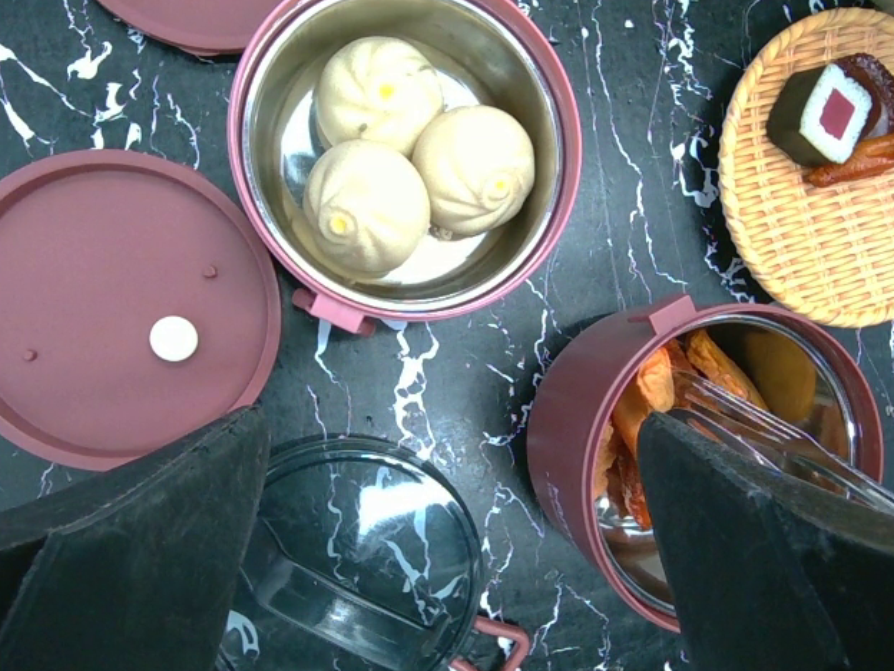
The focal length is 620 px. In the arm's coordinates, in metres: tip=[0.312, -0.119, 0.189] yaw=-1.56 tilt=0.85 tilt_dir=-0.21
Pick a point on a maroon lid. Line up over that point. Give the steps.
Maroon lid: at (207, 25)
Spot straight below the gripper: (373, 363)
Offset right in the image ~ -0.077 m
Offset up in the image ~ 0.159 m
Image right, in the arm's axes = (cos(yaw), sin(yaw)) = (cos(-1.56), sin(-1.56)) = (0.011, -1.000)
Image up, in the arm's axes = (-sin(yaw), cos(yaw)) = (1.000, 0.011)
Move = offset right * image right + offset up * image up = -0.077 * (0.011, -1.000) + 0.159 * (1.000, 0.011) = (0.158, 0.079) m
Target = tip + move = (0.312, -0.119) + (0.158, 0.079) = (0.470, -0.040) m
Length of the move = sqrt(0.158**2 + 0.079**2) = 0.177 m
Lined up before moving (within 0.02 m)? 0.177 >= 0.02, so no
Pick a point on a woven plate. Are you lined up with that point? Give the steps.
Woven plate: at (853, 245)
Spot straight below the gripper: (373, 363)
Offset right in the image ~ 0.282 m
Offset up in the image ~ 0.067 m
Image right, in the arm's axes = (cos(yaw), sin(yaw)) = (cos(-1.56), sin(-1.56)) = (0.011, -1.000)
Image up, in the arm's axes = (-sin(yaw), cos(yaw)) = (1.000, 0.011)
Move = offset right * image right + offset up * image up = 0.282 * (0.011, -1.000) + 0.067 * (1.000, 0.011) = (0.070, -0.281) m
Target = tip + move = (0.312, -0.119) + (0.070, -0.281) = (0.382, -0.400) m
Length of the move = sqrt(0.070**2 + (-0.281)**2) = 0.290 m
Lined up (within 0.02 m)? 0.290 >= 0.02, so no
